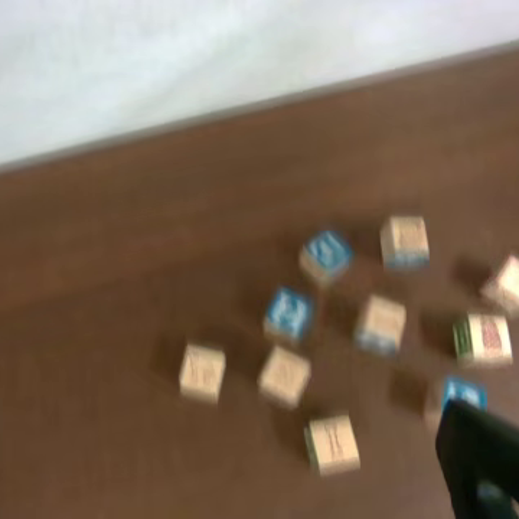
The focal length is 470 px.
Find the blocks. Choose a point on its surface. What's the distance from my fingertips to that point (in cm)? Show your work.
Where the fingertips would meet: at (206, 426), depth ≈ 9.5 cm
Blocks: at (381, 323), depth ≈ 37.7 cm
Ahead = object depth − fingertip depth = 37.7 − 9.5 = 28.2 cm
Right of the fingertips ≈ 13.8 cm
Down from the fingertips ≈ 1.7 cm
Straight-line distance = √(ahead² + right² + down²) = √(28.2² + 13.8² + 1.7²) = 31.4 cm
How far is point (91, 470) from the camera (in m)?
0.366
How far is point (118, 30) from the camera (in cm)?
37.0
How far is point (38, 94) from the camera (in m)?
0.403
